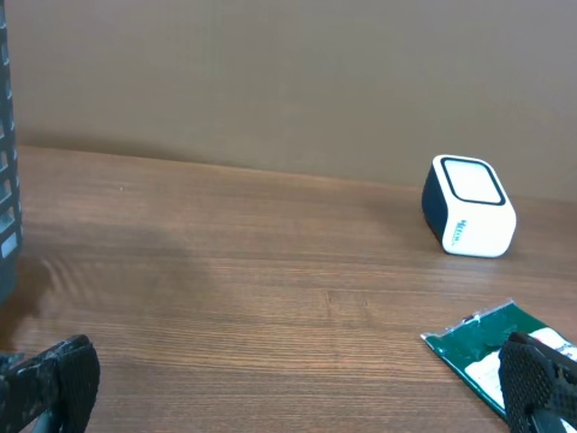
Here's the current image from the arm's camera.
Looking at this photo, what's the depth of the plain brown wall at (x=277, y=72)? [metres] 0.55 m
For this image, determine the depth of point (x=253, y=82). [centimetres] 56 cm
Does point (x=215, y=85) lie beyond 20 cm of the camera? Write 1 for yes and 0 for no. 1
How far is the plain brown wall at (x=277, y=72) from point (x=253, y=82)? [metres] 0.04 m
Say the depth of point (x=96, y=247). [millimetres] 401 mm
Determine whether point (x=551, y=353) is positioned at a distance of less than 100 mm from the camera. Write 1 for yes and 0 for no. 1
